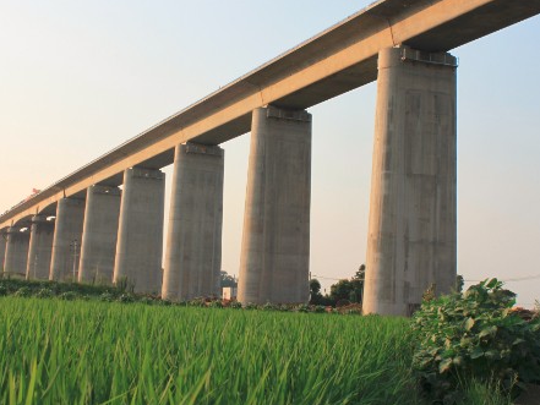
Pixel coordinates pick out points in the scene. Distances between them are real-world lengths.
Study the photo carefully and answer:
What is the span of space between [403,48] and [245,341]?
25.6 meters

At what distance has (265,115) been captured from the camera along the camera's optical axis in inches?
1599

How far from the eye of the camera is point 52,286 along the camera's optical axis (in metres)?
35.9

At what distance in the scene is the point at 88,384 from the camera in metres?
3.22

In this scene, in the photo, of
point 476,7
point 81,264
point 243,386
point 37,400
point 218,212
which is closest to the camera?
point 37,400

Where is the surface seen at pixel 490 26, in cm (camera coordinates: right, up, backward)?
(780, 625, -2779)

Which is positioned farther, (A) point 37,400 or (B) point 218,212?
(B) point 218,212

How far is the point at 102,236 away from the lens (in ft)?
221

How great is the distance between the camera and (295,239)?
4073 cm

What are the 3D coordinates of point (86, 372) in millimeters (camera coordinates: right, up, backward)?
(-842, -780, -3575)

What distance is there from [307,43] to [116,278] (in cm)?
2720

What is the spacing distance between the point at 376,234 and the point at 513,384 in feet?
67.5

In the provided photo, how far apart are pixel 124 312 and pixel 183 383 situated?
27.2 ft

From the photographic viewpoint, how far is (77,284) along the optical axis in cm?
4139

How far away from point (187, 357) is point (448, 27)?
25.6m

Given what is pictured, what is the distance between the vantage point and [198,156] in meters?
50.9

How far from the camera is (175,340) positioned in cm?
674

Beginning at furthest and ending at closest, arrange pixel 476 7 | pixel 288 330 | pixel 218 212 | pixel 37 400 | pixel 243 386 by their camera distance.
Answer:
pixel 218 212
pixel 476 7
pixel 288 330
pixel 243 386
pixel 37 400

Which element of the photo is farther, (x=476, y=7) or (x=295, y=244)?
(x=295, y=244)

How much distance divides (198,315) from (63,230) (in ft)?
229

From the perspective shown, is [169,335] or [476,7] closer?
[169,335]

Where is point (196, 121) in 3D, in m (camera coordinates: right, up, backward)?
(-4.65, 5.11, -49.12)

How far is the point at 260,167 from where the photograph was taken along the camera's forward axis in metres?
40.2
